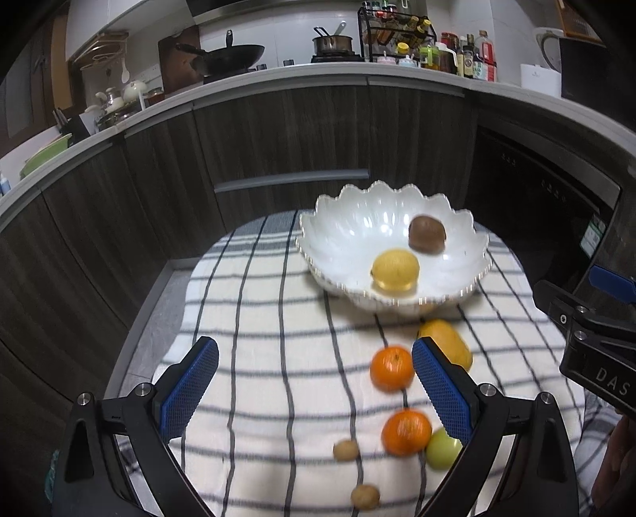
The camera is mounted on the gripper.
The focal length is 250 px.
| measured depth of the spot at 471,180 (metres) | 0.72 |
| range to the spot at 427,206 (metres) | 0.39 |
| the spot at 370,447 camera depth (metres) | 0.18 |
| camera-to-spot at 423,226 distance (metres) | 0.34 |
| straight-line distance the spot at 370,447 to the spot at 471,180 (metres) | 0.91 |
